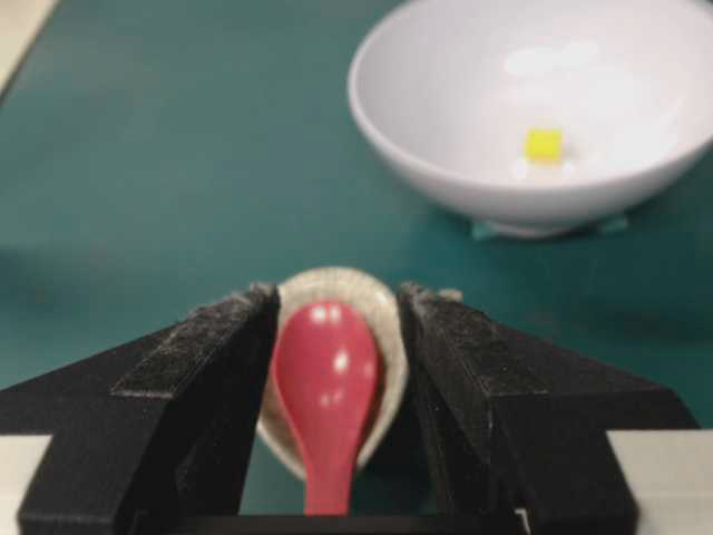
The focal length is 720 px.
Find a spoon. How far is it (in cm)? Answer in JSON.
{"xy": [325, 361], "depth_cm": 25.4}
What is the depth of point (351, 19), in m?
0.476
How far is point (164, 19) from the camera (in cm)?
51.5
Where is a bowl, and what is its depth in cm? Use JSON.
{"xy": [453, 78], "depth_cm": 35.1}
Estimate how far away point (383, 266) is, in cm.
31.2
